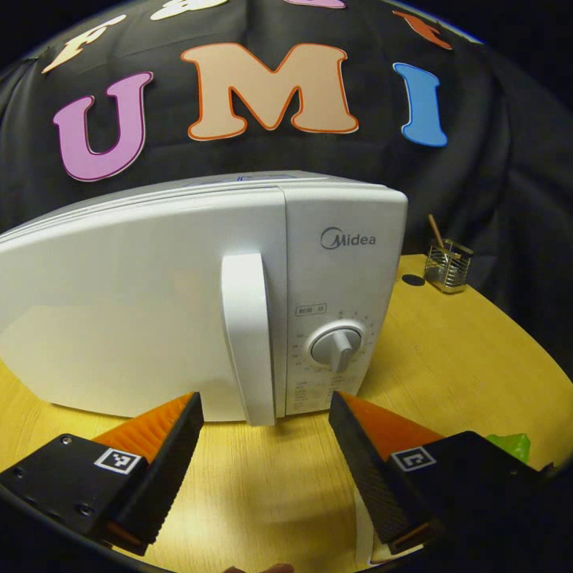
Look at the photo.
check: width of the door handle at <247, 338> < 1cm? No
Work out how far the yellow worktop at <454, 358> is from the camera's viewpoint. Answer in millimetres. Roughly 288mm from the viewpoint.
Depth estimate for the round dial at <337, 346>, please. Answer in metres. The round dial at <337, 346> sits about 0.156m away.
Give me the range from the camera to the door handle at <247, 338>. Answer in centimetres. I'd say 12.0cm.
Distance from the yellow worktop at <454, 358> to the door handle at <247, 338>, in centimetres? I'd say 35.2cm.
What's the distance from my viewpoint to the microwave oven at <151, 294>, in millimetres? The microwave oven at <151, 294> sits about 141mm away.
